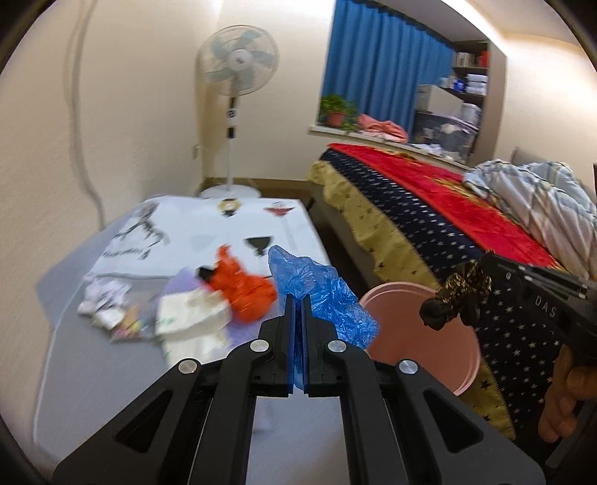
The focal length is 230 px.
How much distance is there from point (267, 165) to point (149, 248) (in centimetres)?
130.4

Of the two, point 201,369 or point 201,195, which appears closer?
point 201,369

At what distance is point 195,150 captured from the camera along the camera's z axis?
1.187 m

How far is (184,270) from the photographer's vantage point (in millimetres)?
297

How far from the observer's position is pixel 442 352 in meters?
0.364

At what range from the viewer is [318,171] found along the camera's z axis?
3.800 feet

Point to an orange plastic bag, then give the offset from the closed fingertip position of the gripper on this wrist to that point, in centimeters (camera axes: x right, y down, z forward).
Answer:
(246,294), offset (-6.6, 3.0, 15.2)

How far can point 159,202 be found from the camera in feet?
1.766

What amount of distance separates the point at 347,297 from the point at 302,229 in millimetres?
389

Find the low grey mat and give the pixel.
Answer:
[111,373]

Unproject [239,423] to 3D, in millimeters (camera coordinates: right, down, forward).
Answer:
(-15, 46, 44)

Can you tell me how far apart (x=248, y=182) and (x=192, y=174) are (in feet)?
1.589

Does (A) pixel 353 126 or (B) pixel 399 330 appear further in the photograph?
(A) pixel 353 126

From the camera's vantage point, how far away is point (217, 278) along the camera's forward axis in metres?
0.314

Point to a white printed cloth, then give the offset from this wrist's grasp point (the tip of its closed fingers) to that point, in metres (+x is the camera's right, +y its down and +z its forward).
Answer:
(201, 231), offset (-0.214, -0.061, 0.348)

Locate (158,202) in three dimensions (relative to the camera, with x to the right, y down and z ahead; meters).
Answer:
(-0.383, -0.112, 0.537)

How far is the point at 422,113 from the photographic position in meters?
1.947

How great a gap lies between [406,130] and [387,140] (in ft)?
2.881

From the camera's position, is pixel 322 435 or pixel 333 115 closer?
pixel 322 435

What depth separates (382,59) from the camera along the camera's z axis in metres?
1.689

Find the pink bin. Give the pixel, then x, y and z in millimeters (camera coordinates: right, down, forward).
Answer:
(421, 335), at (269, 201, 421)

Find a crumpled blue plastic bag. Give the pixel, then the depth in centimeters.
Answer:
(320, 294), 13.4 centimeters
